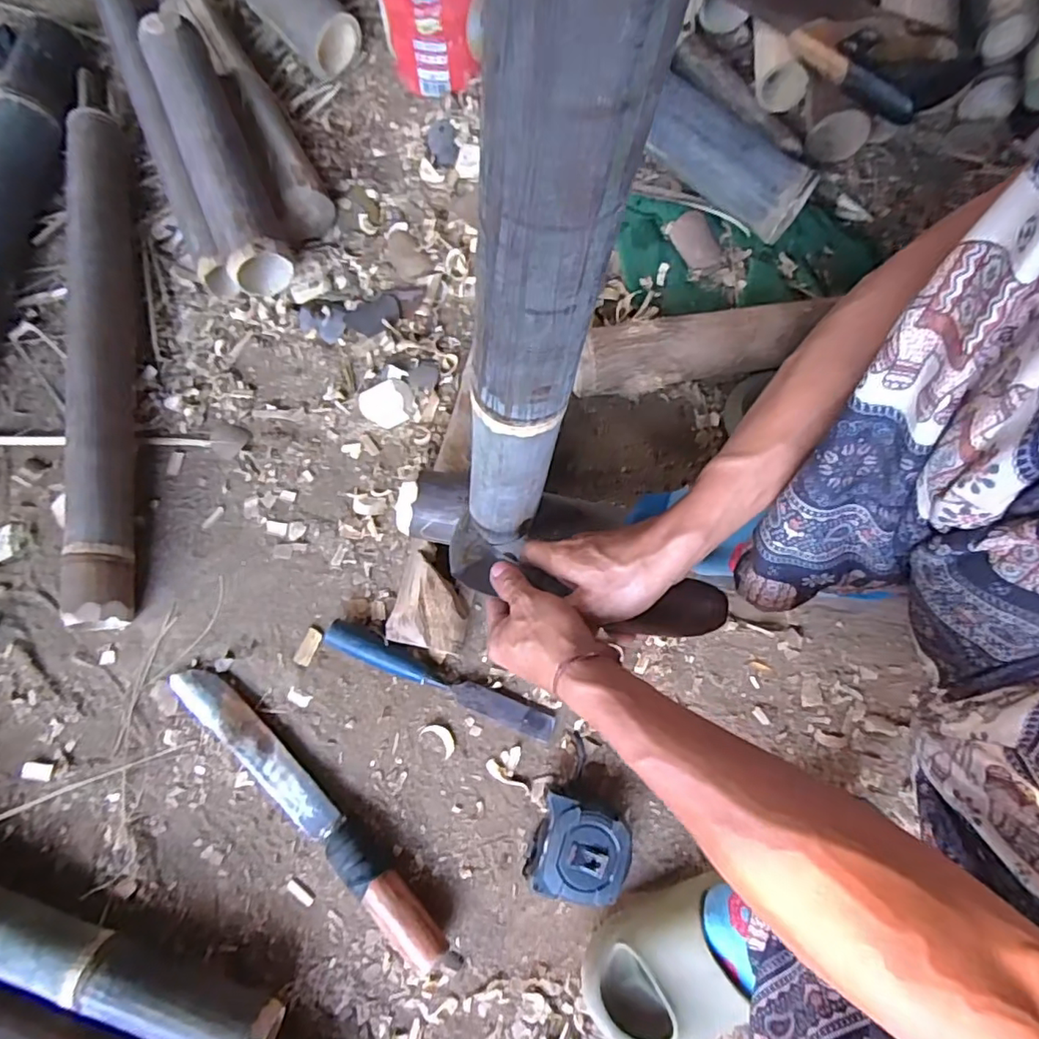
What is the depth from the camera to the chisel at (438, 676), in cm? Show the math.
Edge pixels: (327, 628), (556, 730)
Actual span across the view ≈ 23.8 cm
Span in the image = sqrt((556 - 327)^2 + (730 - 628)^2) = 251 px
Focal length ≈ 570 px
Depth = focal length * actual span / span in the image = 570 * 23.8 / 251 = 54.0 cm
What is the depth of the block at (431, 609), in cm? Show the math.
Edge pixels: (422, 547), (393, 642)
Actual span across the view ≈ 9.5 cm
Span in the image = sqrt((422 - 393)^2 + (642 - 547)^2) = 99 px
Depth = focal length * actual span / span in the image = 570 * 9.5 / 99 = 54.7 cm
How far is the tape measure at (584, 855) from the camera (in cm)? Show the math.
Edge pixels: (595, 807), (565, 902)
Actual span across the view ≈ 8.7 cm
Span in the image = sqrt((595 - 565)^2 + (902 - 807)^2) = 100 px
Depth = focal length * actual span / span in the image = 570 * 8.7 / 100 = 49.6 cm
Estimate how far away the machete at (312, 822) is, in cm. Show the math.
Edge pixels: (182, 670), (442, 967)
Actual span across the view ≈ 35.3 cm
Span in the image = sqrt((442 - 182)^2 + (967 - 670)^2) = 395 px
Depth = focal length * actual span / span in the image = 570 * 35.3 / 395 = 50.9 cm
